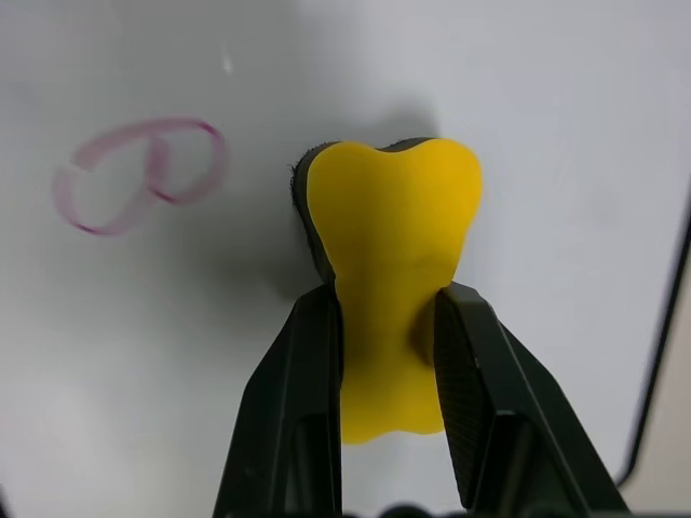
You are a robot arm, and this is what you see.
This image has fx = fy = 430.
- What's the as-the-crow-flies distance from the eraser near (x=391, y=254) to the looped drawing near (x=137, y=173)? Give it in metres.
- 0.057 m
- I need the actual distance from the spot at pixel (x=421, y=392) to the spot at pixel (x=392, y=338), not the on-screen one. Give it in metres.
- 0.017 m
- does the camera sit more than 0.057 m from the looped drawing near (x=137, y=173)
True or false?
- true
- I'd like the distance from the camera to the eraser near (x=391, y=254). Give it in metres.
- 0.085 m
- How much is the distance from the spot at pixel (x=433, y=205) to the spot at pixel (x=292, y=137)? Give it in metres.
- 0.035 m
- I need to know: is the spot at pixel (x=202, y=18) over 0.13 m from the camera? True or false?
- false
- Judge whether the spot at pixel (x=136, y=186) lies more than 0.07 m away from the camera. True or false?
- true
